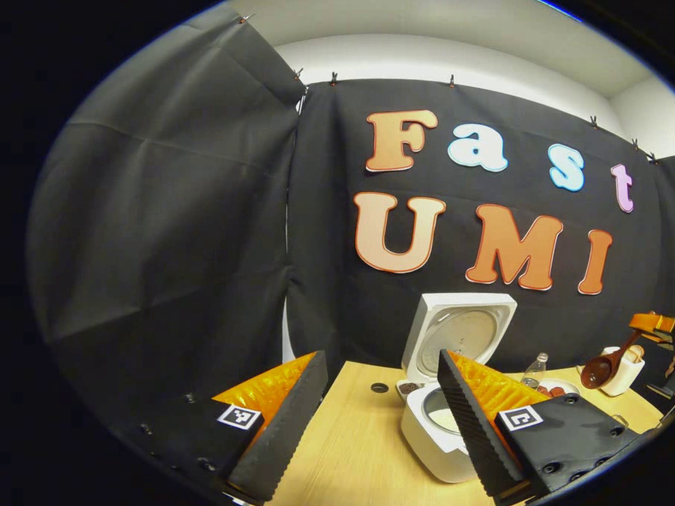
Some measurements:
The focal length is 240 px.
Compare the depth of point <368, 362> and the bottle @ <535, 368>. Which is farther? point <368, 362>
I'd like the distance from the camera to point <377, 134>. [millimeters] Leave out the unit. 820
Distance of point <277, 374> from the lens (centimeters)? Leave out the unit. 11.3
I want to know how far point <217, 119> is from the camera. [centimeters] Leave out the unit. 50.7
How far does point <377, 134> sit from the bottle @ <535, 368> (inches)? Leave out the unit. 41.4
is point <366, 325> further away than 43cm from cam yes
